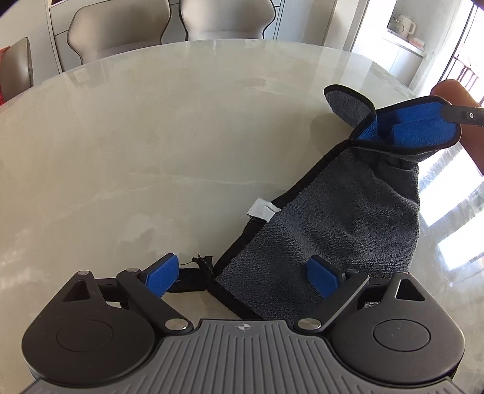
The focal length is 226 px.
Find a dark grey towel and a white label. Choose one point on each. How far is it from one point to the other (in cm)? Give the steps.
Dark grey towel: pixel (347, 218), depth ≈ 19.0 cm
White label: pixel (261, 209), depth ≈ 19.7 cm
Offset across the image ≈ 7.9 cm
Depth offset = 19.7 − 19.0 = 0.7 cm
Distance = √(offset across the image² + depth offset²) = √(7.9² + 0.7²) = 7.9 cm
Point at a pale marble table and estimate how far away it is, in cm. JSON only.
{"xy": [151, 137], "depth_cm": 23.2}
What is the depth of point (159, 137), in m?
0.233
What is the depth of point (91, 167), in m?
0.199
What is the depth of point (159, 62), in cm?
34.0
